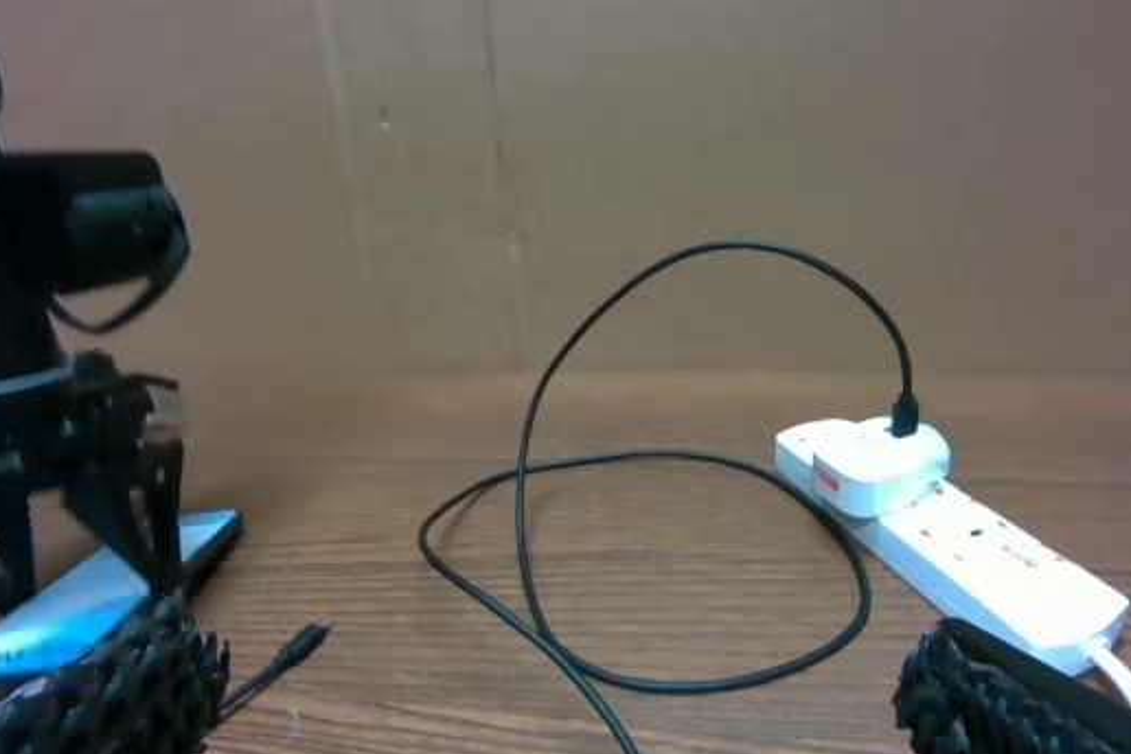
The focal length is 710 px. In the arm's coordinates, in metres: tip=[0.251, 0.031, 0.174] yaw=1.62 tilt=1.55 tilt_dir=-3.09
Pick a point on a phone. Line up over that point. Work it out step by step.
Phone: at (84, 603)
Where the gripper would land: below the image
Gap right in the image ≈ -0.264 m
Gap up in the image ≈ 0.204 m
Image right, in the arm's axes = (cos(yaw), sin(yaw)) = (cos(1.62), sin(1.62)) = (-0.049, 0.999)
Image up, in the arm's axes = (-sin(yaw), cos(yaw)) = (-0.999, -0.049)
Move = gap right × image right + gap up × image up = -0.264 × (-0.049, 0.999) + 0.204 × (-0.999, -0.049) = (-0.191, -0.274) m
Target = tip + move = (0.251, 0.031) + (-0.191, -0.274) = (0.060, -0.243) m
Distance to move = √((-0.191)² + (-0.274)²) = 0.334 m
Already lined up (within 0.02 m)? 0.334 ≥ 0.02, so no
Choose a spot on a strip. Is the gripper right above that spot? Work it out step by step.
Strip: at (980, 557)
Where the gripper would land: below the image
Gap right in the image ≈ 0.187 m
Gap up in the image ≈ 0.210 m
Image right, in the arm's axes = (cos(yaw), sin(yaw)) = (cos(1.62), sin(1.62)) = (-0.049, 0.999)
Image up, in the arm's axes = (-sin(yaw), cos(yaw)) = (-0.999, -0.049)
Move = gap right × image right + gap up × image up = 0.187 × (-0.049, 0.999) + 0.210 × (-0.999, -0.049) = (-0.219, 0.177) m
Target = tip + move = (0.251, 0.031) + (-0.219, 0.177) = (0.032, 0.208) m
Distance to move = √((-0.219)² + 0.177²) = 0.282 m
Lined up (within 0.02 m)? 0.282 ≥ 0.02, so no
